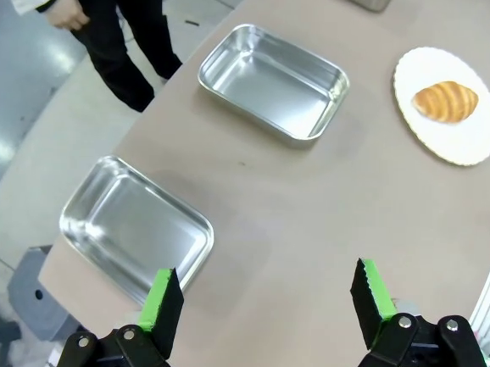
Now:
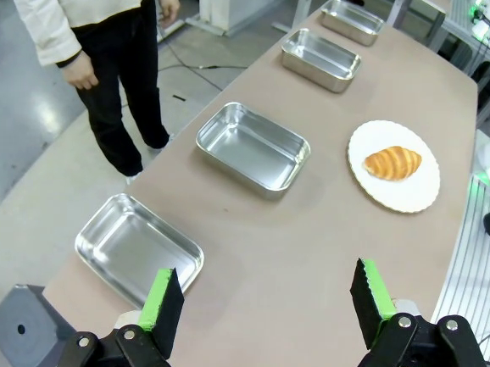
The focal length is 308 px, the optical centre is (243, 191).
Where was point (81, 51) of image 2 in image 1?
out of view
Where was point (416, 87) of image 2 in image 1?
[465, 11]
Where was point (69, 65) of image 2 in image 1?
[51, 8]
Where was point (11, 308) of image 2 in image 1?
[27, 272]
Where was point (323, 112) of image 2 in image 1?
[360, 34]
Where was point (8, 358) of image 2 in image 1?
[28, 326]
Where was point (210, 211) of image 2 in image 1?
[222, 166]
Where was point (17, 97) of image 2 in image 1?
[19, 47]
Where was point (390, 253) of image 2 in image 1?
[442, 216]
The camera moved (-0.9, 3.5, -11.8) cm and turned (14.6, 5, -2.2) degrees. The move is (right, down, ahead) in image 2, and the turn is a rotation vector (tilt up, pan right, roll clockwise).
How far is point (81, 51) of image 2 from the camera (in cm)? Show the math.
Same point in image 1: out of view, so can't triangulate
Estimated depth ≈ 64.9 cm
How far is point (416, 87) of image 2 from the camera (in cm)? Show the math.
Same point in image 1: (465, 11)
Lens distortion: too large to triangulate
Estimated depth ≈ 73.1 cm
